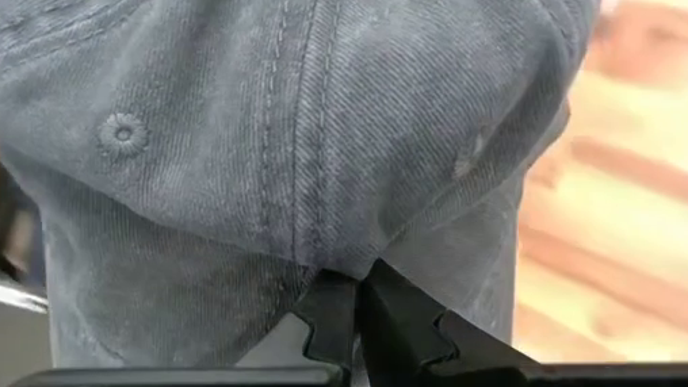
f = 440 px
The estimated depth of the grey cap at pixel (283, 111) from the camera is 3.3 inches.
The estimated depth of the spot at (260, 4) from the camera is 3.5 inches.
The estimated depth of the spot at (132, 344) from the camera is 4.3 inches.
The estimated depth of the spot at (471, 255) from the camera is 4.7 inches.
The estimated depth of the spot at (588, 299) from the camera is 13.2 inches.
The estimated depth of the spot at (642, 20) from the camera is 13.4 inches.
